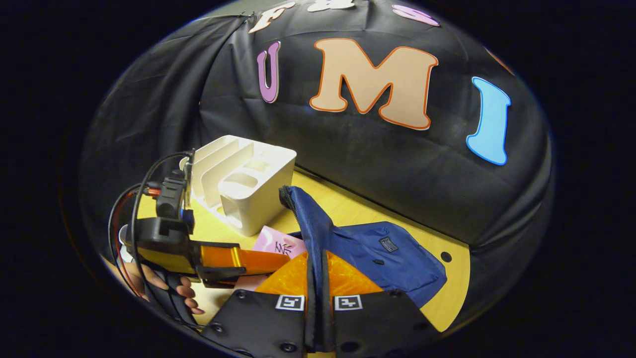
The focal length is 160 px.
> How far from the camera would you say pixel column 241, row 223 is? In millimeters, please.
It's 351 mm away.
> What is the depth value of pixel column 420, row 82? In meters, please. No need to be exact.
That's 0.26 m.
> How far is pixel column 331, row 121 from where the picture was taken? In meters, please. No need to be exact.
Somewhere near 0.49 m.
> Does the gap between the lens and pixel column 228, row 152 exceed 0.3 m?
yes
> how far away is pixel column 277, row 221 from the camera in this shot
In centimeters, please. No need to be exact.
Estimated at 44 cm.
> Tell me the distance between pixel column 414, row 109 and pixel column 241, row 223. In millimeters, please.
Looks like 553 mm.
